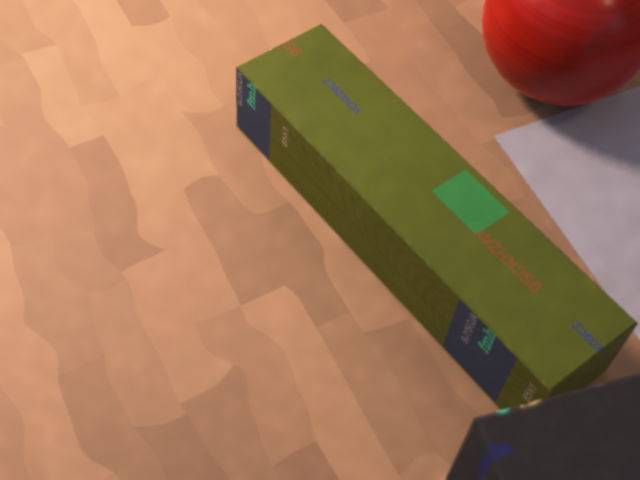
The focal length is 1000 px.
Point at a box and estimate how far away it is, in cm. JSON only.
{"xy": [428, 223], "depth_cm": 36.4}
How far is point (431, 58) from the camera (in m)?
0.463
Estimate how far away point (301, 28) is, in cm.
46.9
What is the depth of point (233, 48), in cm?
45.9
